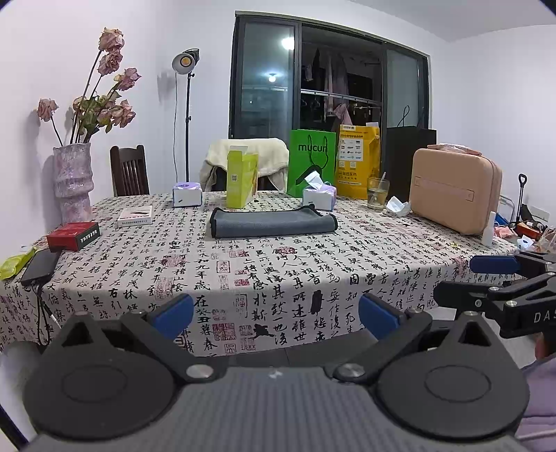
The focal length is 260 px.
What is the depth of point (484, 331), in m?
0.06
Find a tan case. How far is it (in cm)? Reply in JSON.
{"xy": [455, 195], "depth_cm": 61.8}
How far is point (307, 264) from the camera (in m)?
0.45
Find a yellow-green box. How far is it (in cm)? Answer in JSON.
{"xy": [242, 179], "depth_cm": 78.0}
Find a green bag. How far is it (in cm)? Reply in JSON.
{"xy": [311, 160], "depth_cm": 98.2}
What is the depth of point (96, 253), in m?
0.44
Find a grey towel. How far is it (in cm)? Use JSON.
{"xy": [273, 225], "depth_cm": 57.7}
